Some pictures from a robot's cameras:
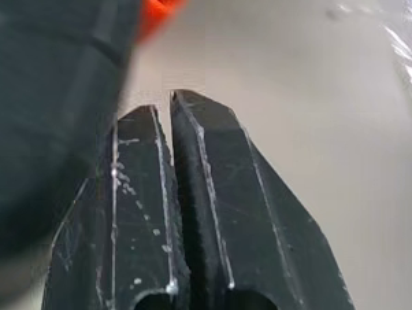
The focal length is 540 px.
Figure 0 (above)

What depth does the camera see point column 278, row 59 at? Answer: about 24.0cm
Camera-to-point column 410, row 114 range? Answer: about 25.5cm
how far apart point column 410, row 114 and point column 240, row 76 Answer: about 8.3cm
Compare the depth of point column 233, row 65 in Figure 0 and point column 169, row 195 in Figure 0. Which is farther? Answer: point column 233, row 65 in Figure 0
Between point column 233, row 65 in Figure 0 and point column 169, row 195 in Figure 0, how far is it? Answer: about 16.6cm
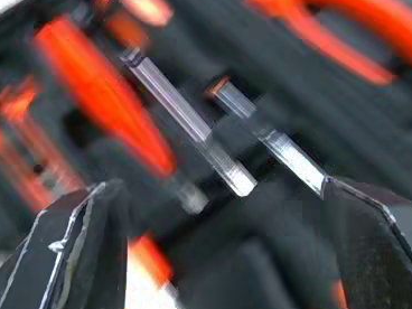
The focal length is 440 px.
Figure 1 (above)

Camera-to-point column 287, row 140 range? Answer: about 19.5cm
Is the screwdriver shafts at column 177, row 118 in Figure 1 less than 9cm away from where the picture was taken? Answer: no
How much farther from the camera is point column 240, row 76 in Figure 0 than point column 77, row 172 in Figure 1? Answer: 3.4cm
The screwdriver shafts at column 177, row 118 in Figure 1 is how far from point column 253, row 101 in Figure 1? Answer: about 3.6cm
